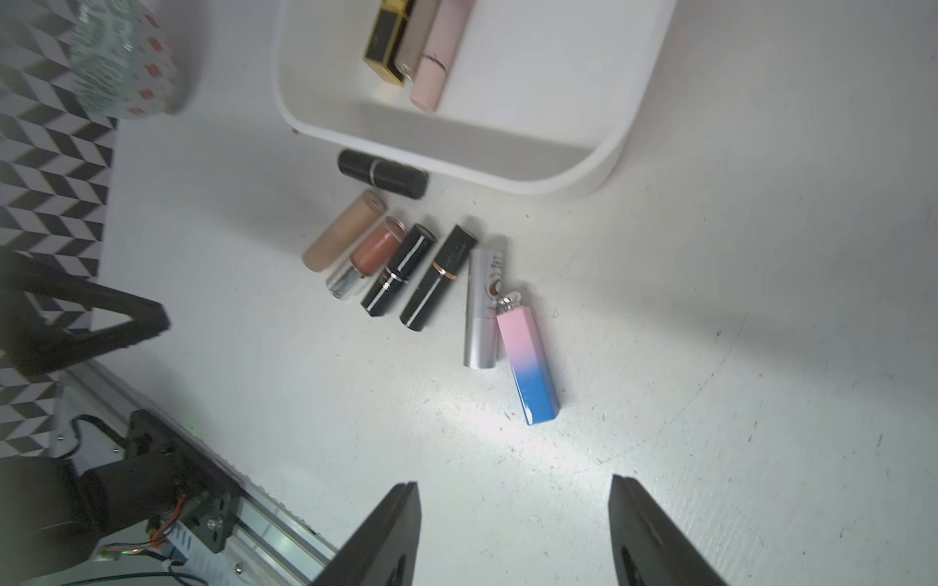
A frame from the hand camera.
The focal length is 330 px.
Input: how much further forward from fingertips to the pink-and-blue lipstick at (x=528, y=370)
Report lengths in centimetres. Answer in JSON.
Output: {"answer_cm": 11}
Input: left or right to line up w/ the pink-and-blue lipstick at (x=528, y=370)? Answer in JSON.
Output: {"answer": "right"}
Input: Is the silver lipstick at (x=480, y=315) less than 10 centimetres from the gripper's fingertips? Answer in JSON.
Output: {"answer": false}
